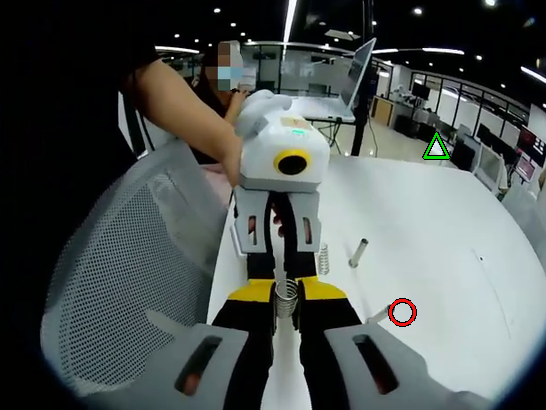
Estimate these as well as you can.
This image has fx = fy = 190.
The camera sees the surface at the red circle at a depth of 0.6 ft.
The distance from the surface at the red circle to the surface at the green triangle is 17.6 ft.
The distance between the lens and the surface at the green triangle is 10.9 ft.
